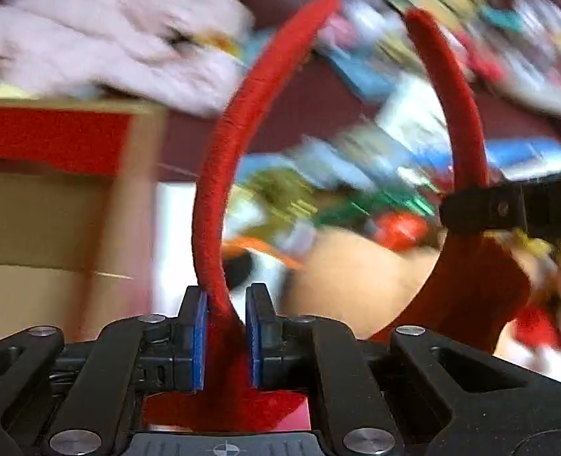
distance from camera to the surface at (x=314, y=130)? 33.1in
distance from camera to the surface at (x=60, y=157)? 15.6in
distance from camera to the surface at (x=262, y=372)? 4.0in
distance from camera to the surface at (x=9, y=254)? 19.4in
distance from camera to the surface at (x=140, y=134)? 14.1in
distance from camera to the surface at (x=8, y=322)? 18.4in
